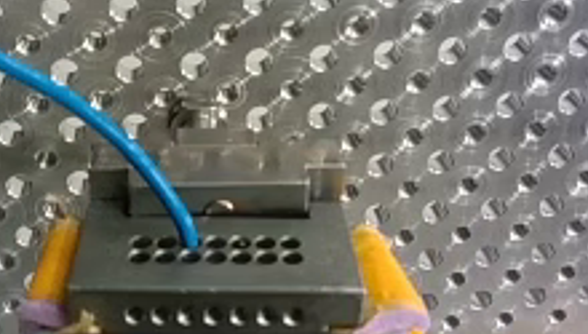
Does point (x=541, y=319) appear deeper in the image than point (x=495, y=113)? yes
need distance point (x=426, y=244) to point (x=541, y=319)
In inches, please. 2.3 inches
is point (x=426, y=244) behind point (x=346, y=6) depth-wise yes
